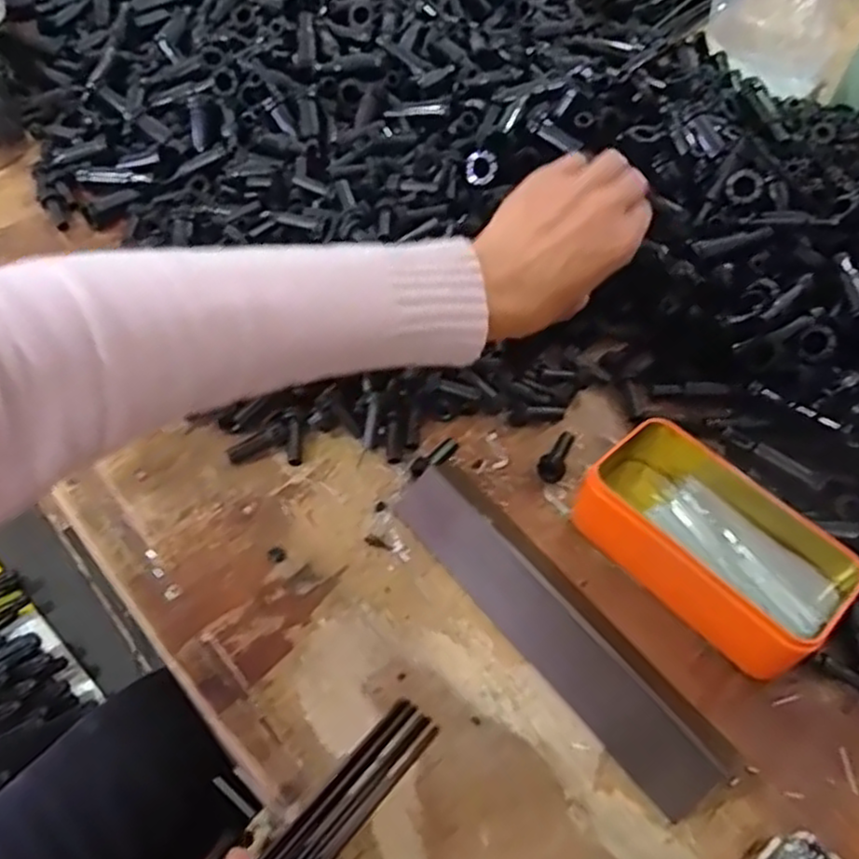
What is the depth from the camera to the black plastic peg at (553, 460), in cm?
47.6
